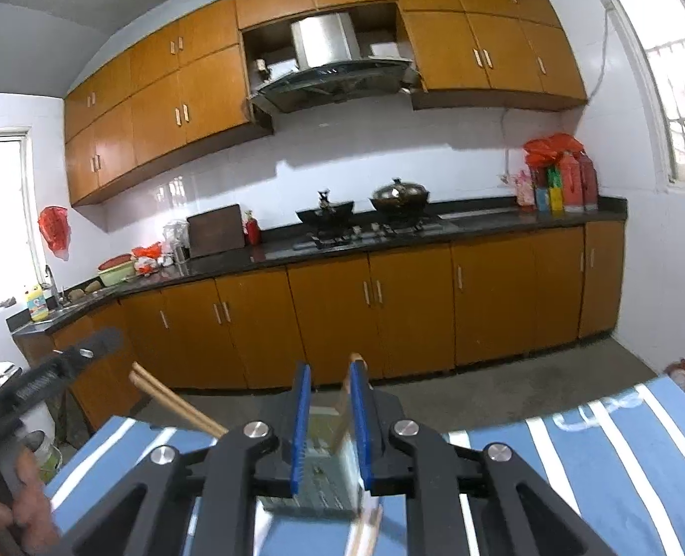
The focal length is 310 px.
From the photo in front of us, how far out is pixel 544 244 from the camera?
1.287 meters

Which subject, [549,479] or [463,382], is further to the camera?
[463,382]

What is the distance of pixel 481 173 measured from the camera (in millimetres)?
1760

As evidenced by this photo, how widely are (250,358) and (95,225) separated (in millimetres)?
1842

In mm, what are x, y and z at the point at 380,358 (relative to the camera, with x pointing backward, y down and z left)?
(-1514, 405, -197)

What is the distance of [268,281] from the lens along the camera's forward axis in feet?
4.720

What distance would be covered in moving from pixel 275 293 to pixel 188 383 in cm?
89.5

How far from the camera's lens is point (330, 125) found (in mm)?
1768

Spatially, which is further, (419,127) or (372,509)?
(419,127)

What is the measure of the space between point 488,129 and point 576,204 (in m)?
0.738

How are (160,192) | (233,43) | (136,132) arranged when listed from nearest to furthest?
1. (233,43)
2. (136,132)
3. (160,192)

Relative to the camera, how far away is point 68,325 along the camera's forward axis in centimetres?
112.2

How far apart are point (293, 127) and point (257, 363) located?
1459 millimetres

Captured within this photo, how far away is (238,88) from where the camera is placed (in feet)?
4.531

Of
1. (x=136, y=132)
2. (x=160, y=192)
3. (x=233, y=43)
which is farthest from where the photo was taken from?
(x=160, y=192)

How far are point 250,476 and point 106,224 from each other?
2879 millimetres

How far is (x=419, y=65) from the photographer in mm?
1300

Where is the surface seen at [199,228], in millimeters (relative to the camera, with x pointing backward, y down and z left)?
(-1933, -351, 979)

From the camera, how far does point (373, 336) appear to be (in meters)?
1.480

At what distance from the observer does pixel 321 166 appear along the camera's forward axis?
1.840m

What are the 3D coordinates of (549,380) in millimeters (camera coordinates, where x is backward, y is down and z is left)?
(-1259, 510, -1086)

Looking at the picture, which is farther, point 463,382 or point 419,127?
point 419,127

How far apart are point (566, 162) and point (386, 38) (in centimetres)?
136.9
